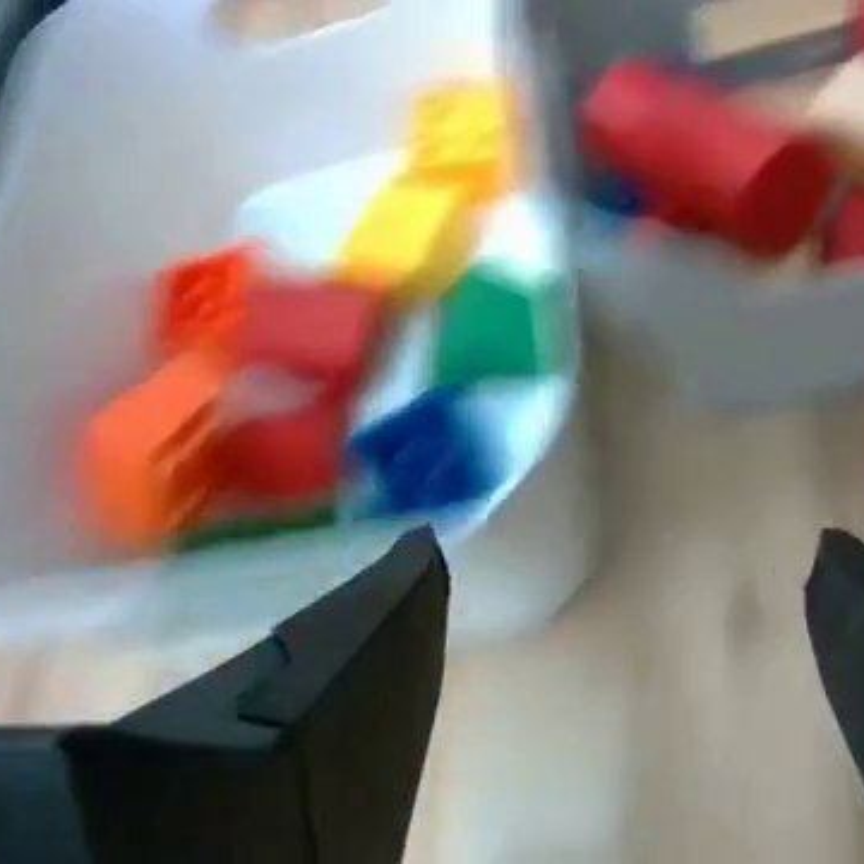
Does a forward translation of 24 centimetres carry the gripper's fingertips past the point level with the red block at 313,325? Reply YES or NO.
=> YES
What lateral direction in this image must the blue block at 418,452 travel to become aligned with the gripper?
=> right
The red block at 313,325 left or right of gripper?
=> left
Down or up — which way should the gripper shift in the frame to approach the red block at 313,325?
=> up
